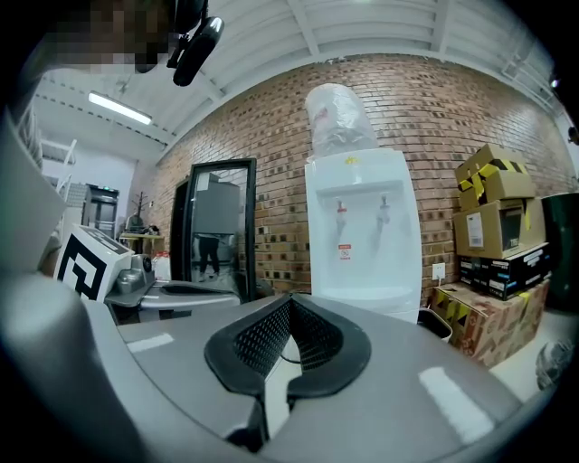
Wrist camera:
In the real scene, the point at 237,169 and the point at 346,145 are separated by 55.5 cm, point to point.
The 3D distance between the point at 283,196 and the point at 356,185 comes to 61.1 cm.
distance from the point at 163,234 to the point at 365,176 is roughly 255.7 cm
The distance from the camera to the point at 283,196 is 89.7 cm.
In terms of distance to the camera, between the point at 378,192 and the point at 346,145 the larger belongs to the point at 346,145.
